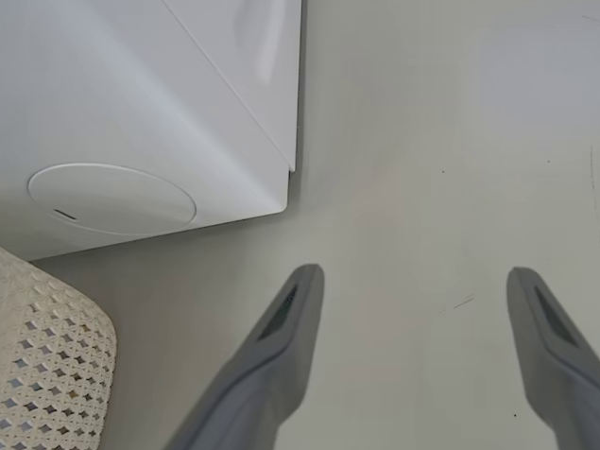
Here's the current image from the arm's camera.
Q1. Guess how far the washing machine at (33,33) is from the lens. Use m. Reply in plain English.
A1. About 0.222 meters.

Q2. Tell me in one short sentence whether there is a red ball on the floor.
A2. No, there is no red ball on the floor.

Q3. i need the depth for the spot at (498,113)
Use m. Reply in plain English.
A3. I'd estimate 0.354 meters.

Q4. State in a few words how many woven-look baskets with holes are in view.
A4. One basket.

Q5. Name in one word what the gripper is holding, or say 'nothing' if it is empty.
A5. Nothing

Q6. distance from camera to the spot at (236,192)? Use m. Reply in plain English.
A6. Close to 0.348 meters.

